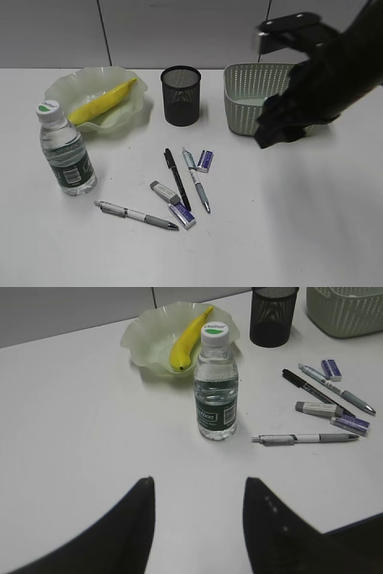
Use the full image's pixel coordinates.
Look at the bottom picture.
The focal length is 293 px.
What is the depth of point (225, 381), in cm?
35.3
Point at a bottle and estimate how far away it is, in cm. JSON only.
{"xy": [216, 388], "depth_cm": 35.7}
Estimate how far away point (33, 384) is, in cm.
55.7
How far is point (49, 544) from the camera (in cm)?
35.3
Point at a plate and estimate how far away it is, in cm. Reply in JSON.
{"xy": [140, 338], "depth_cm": 57.2}
